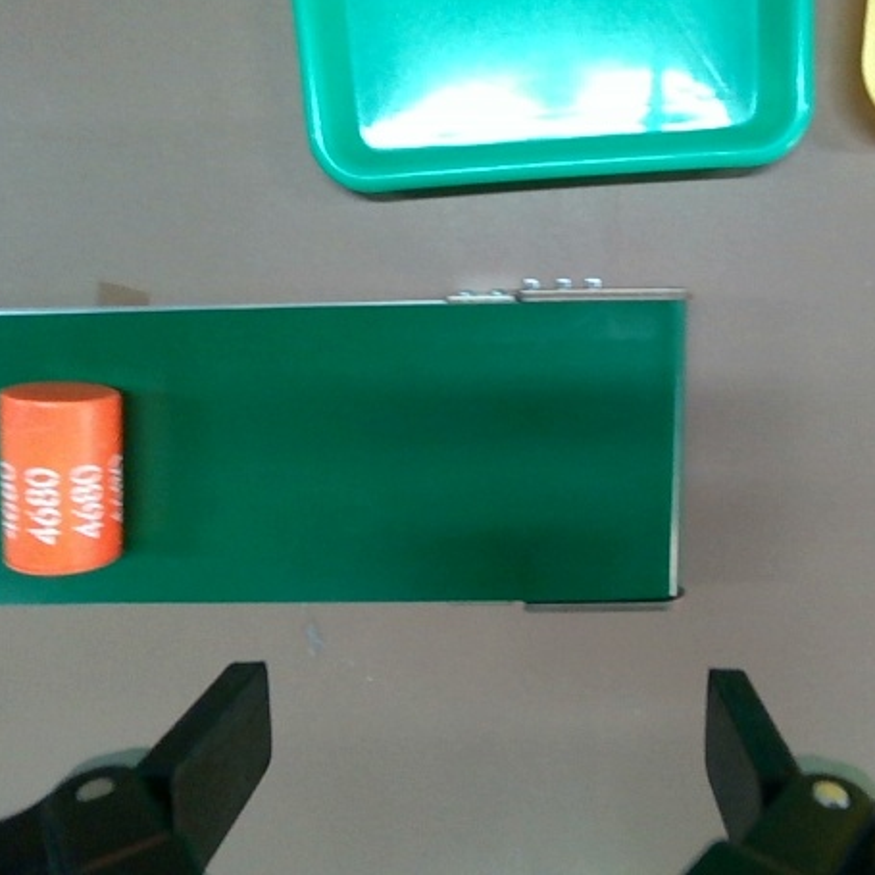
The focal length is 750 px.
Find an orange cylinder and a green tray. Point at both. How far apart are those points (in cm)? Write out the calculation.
Orange cylinder: pixel (62, 427), depth ~ 33.1 cm
Green tray: pixel (454, 68), depth ~ 38.7 cm
Offset across the image ~ 25.3 cm
Depth offset = 38.7 - 33.1 = 5.6 cm
Total distance = sqrt(offset across the image**2 + depth offset**2) = sqrt(25.3**2 + 5.6**2) = 25.9 cm
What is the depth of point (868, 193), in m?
0.399
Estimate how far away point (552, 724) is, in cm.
47.1
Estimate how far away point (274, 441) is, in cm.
36.0
